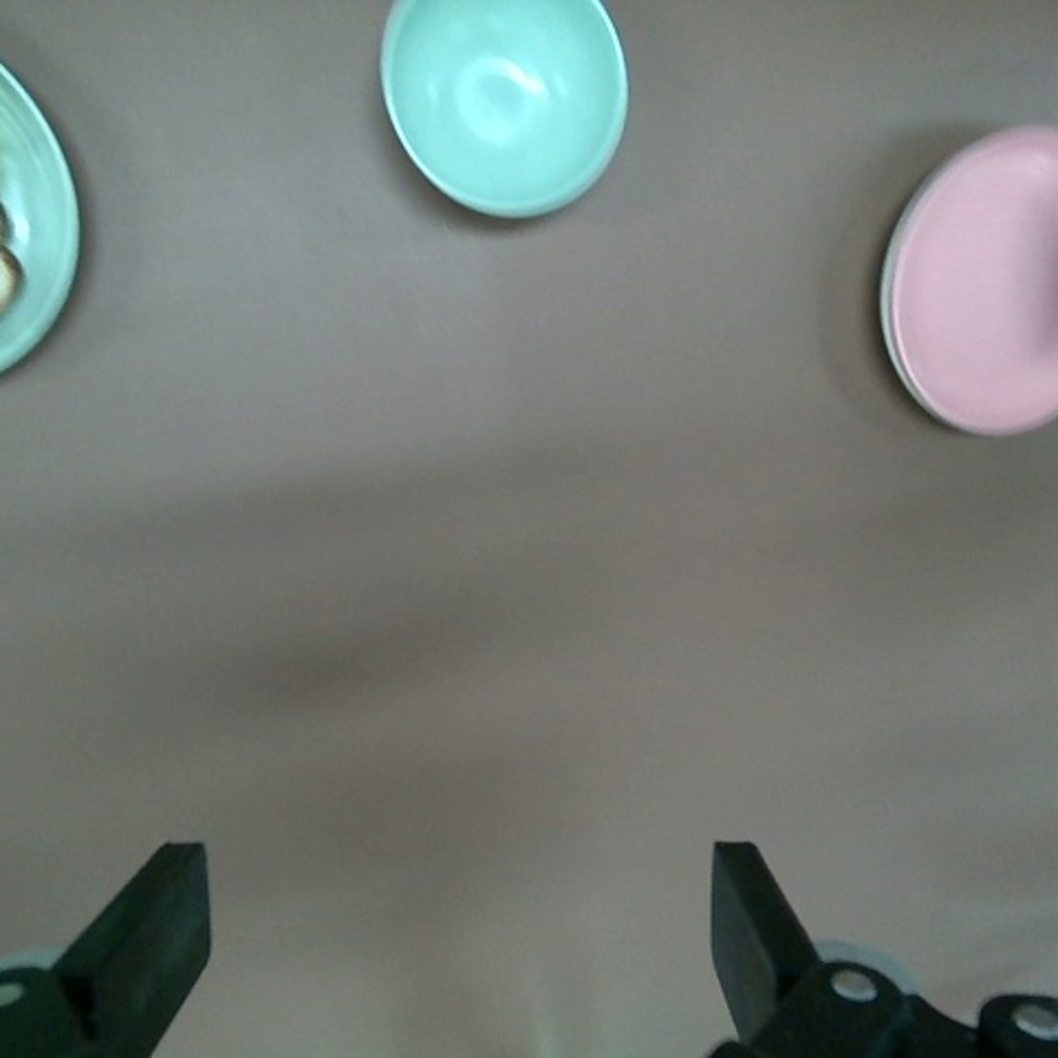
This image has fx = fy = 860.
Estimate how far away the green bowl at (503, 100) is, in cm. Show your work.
Physical span: about 13.1 cm
Edge pixels: (389, 110), (627, 110)
Span in the image = 627 - 389 = 238 px
Depth = focal length * physical span / span in the image = 860 * 13.1 / 238 = 47.3 cm
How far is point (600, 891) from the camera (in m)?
0.662
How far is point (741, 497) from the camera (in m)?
0.608
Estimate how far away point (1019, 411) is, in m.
0.620
